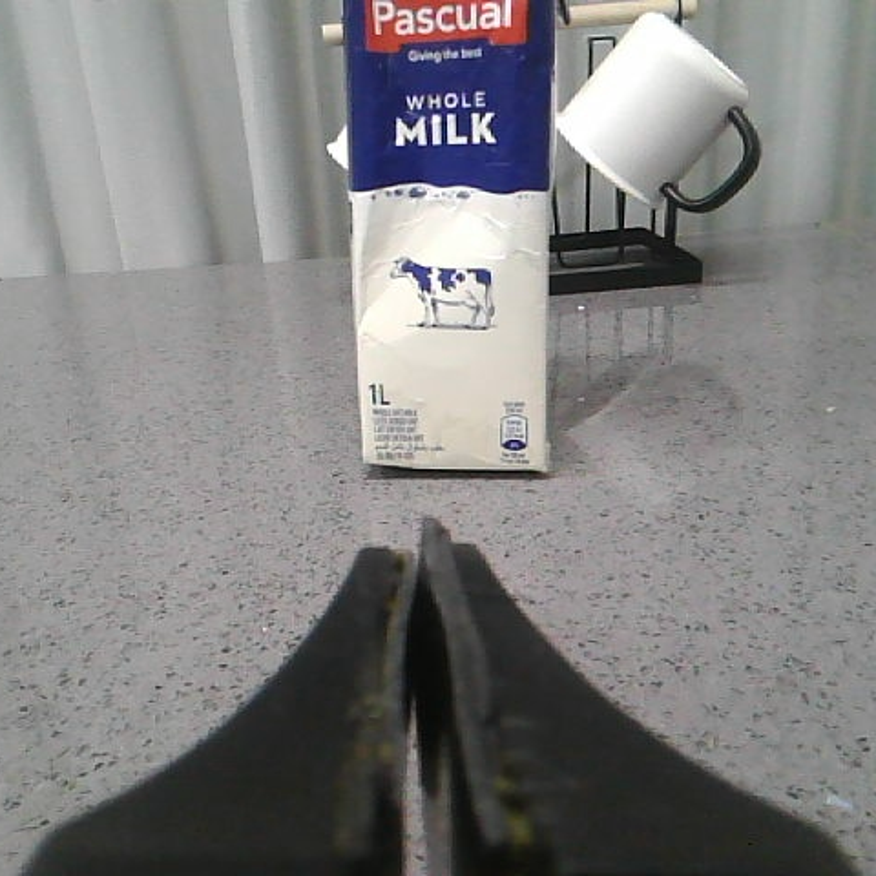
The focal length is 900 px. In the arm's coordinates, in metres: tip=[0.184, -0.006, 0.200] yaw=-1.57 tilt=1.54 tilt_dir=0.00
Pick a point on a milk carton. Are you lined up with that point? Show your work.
Milk carton: at (451, 90)
Spot straight below the gripper: below the image
Gap right in the image ≈ 0.019 m
Gap up in the image ≈ 0.229 m
Image right, in the arm's axes = (cos(yaw), sin(yaw)) = (cos(-1.57), sin(-1.57)) = (0.001, -1.000)
Image up, in the arm's axes = (-sin(yaw), cos(yaw)) = (1.000, 0.001)
Move = gap right × image right + gap up × image up = 0.019 × (0.001, -1.000) + 0.229 × (1.000, 0.001) = (0.229, -0.019) m
New position = tip + move = (0.184, -0.006) + (0.229, -0.019) = (0.413, -0.025) m
Length of the move = √(0.229² + (-0.019)²) = 0.230 m
Lined up (within 0.02 m)? 0.230 ≥ 0.02, so no
